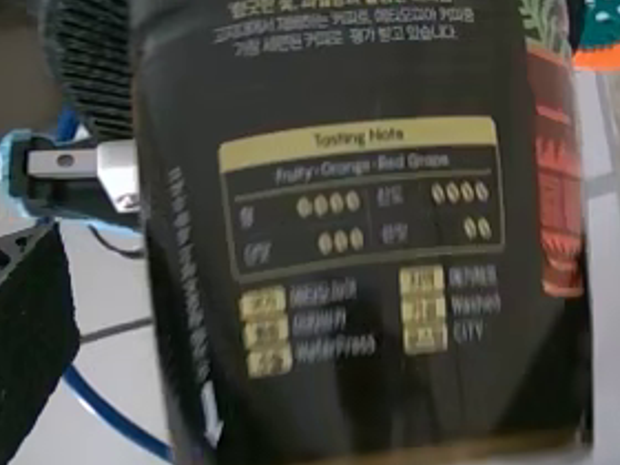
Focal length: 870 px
the spot at (280, 109) distance to camera: 8.4 centimetres
distance from the spot at (286, 167) to the spot at (574, 275): 3.8 centimetres
camera depth of the spot at (612, 102): 244.3 centimetres
the spot at (574, 275) depth from viewpoint: 9.9 centimetres
the spot at (315, 193) distance to camera: 8.4 centimetres
the spot at (286, 167) camera depth: 8.4 centimetres
distance the spot at (570, 242) to the spot at (612, 102): 251.9 centimetres
